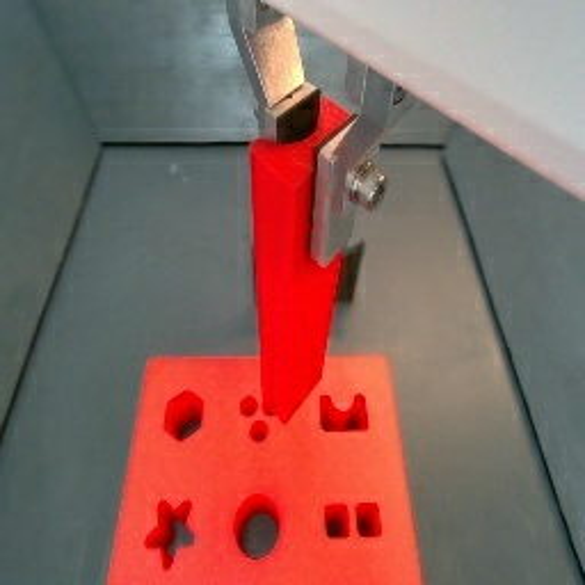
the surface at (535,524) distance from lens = 12.6 inches
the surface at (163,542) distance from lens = 11.1 inches
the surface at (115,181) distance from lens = 20.4 inches
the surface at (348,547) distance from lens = 10.5 inches
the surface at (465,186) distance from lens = 19.7 inches
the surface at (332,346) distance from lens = 15.8 inches
